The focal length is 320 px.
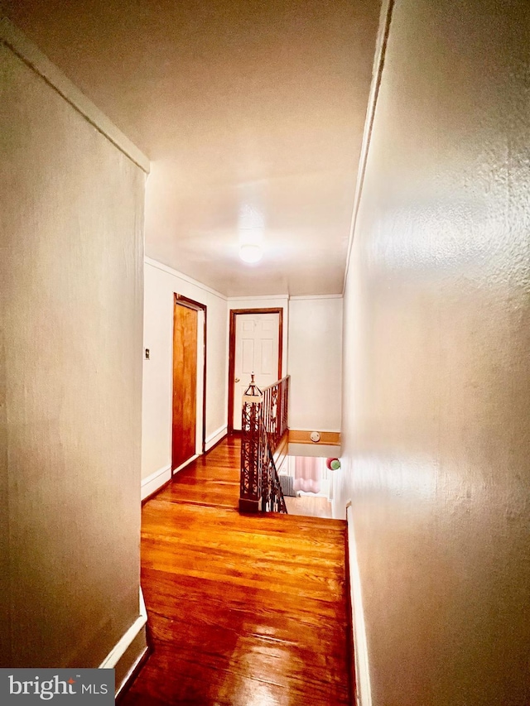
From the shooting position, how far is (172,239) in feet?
8.68

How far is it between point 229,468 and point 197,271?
243 cm

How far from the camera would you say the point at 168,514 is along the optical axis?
2719 millimetres

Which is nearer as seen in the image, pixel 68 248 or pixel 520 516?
pixel 520 516

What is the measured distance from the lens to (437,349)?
1.61 ft

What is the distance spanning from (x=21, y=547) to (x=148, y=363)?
2281mm

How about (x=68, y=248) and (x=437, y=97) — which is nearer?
(x=437, y=97)

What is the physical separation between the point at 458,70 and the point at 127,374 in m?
1.39

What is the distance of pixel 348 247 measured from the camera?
2.78 metres

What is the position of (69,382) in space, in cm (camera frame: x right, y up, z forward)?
(-68, -10, 109)

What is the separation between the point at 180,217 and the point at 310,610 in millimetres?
2505

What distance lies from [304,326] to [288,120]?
4.01 m

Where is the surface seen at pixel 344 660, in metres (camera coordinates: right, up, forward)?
(0.35, -1.36, 1.40)

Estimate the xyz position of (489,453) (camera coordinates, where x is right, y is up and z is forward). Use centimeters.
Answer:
(23, -10, 32)

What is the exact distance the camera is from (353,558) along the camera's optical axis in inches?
68.6

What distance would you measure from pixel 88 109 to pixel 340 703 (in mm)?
2424

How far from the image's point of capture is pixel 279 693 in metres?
1.27

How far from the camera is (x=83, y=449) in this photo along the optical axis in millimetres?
1157

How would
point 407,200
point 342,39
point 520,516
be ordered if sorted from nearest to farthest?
point 520,516
point 407,200
point 342,39

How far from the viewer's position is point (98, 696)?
112 cm

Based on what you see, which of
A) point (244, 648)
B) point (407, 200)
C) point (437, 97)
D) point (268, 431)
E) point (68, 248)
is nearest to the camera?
point (437, 97)

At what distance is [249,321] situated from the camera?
5359mm

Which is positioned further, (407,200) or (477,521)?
(407,200)
